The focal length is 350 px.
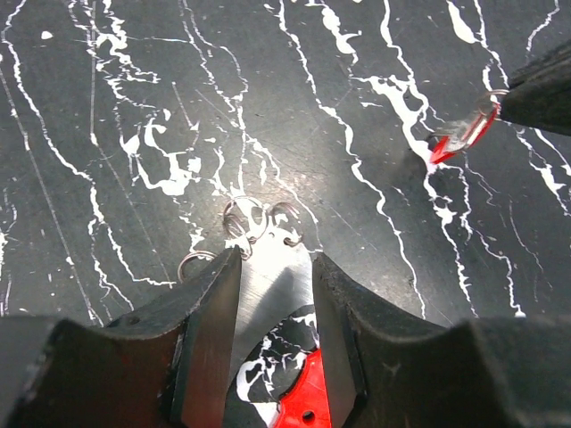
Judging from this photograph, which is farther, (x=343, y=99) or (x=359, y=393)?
(x=343, y=99)

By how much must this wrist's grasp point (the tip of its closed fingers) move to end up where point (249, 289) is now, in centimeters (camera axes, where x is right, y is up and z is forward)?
(-1.3, -1.8, 2.7)

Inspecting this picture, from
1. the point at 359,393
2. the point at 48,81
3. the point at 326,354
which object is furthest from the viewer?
the point at 48,81

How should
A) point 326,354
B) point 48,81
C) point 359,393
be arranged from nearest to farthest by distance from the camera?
point 359,393 → point 326,354 → point 48,81

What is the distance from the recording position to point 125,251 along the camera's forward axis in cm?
17.6

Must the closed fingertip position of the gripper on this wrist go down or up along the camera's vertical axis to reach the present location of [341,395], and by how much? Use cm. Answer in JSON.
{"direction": "down", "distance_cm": 2.4}

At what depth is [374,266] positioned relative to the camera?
0.605ft

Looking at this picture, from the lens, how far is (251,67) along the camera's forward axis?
0.614 feet

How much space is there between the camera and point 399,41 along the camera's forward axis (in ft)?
0.636

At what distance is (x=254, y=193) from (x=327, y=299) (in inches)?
3.61

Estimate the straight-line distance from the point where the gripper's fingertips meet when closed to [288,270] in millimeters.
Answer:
31

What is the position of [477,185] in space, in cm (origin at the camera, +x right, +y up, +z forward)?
(10.9, 1.7, 19.1)

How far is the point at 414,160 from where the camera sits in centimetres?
19.0

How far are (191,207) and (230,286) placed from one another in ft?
0.229

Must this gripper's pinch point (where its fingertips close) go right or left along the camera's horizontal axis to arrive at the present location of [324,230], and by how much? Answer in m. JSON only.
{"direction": "right", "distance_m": 0.025}

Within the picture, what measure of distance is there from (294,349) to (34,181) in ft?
0.518

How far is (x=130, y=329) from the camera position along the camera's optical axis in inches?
2.60

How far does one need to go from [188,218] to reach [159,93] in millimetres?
68

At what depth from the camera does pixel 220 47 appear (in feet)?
0.613

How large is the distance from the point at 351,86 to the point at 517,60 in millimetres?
99

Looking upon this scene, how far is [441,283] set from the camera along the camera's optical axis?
0.186 metres

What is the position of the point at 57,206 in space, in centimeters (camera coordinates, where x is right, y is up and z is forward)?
(-11.2, 0.5, 17.6)

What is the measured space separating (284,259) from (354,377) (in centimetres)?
11.1

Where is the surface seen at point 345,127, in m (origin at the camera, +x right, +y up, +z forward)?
(0.036, 0.048, 0.188)

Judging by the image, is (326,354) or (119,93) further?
(119,93)

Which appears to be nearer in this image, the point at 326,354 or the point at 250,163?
the point at 326,354

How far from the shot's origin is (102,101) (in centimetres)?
18.1
